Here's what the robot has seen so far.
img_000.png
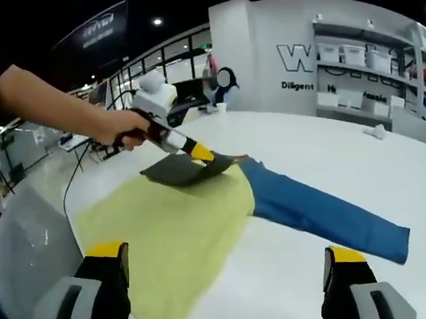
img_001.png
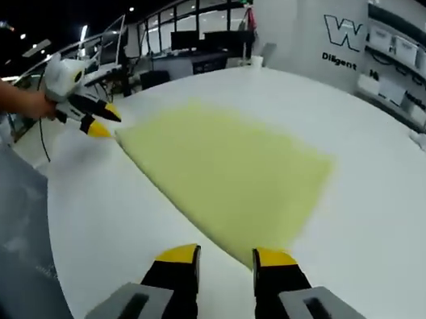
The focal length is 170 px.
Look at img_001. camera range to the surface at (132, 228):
17.1 centimeters
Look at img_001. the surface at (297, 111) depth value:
40.1 centimeters
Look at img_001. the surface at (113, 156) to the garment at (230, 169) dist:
22.1 centimeters
